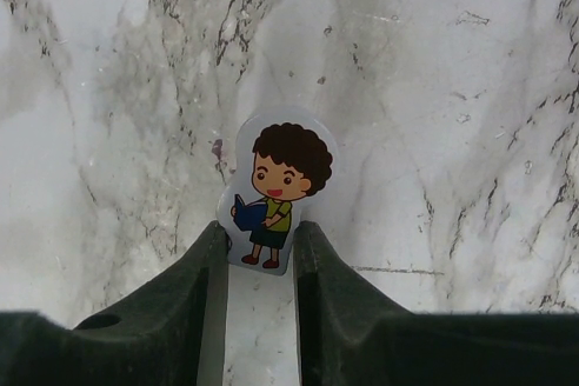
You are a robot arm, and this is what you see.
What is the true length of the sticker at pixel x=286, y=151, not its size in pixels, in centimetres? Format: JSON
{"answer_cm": 4.9}
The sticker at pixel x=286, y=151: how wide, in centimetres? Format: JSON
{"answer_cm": 2.5}
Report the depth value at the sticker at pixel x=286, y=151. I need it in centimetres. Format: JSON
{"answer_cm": 13.1}
